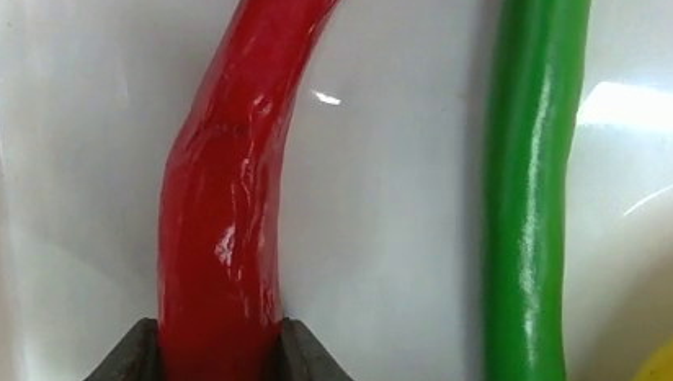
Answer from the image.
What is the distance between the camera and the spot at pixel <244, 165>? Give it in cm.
12 cm

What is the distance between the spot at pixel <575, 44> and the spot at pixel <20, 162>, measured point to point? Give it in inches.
4 in

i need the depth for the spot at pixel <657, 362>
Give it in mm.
124 mm

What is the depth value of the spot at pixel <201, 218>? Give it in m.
0.12 m

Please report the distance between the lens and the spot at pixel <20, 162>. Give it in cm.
15 cm

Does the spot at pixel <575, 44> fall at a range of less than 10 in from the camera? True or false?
True

